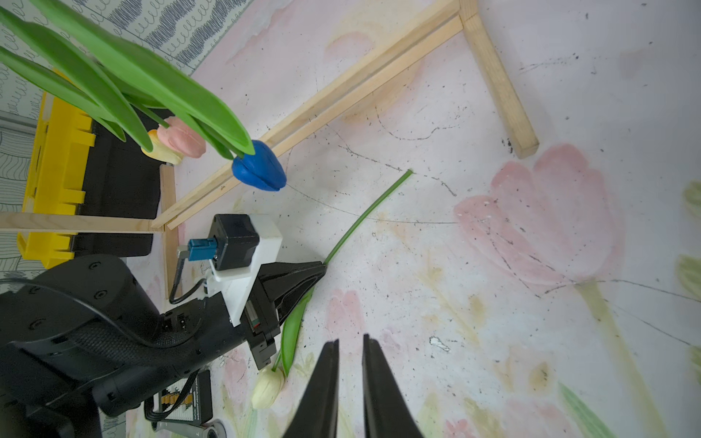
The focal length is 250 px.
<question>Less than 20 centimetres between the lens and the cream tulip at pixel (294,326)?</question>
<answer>no</answer>
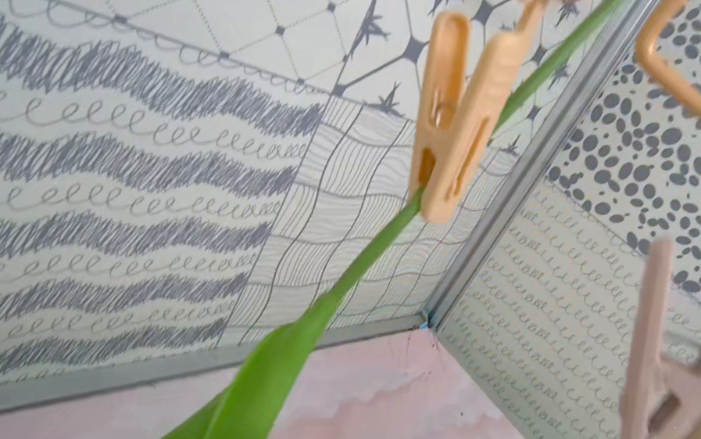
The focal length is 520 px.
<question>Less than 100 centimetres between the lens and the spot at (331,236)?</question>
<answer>yes</answer>
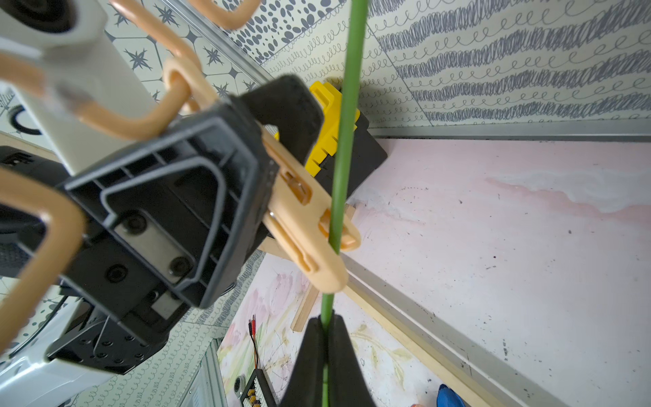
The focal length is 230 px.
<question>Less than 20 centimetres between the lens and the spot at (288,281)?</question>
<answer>no</answer>
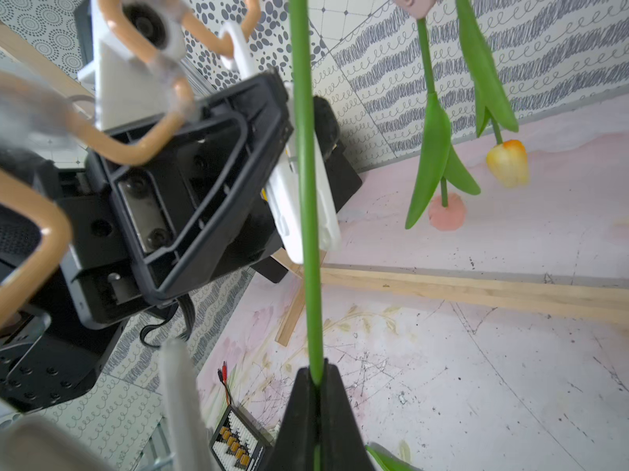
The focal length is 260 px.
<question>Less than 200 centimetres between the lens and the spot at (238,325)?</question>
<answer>yes</answer>
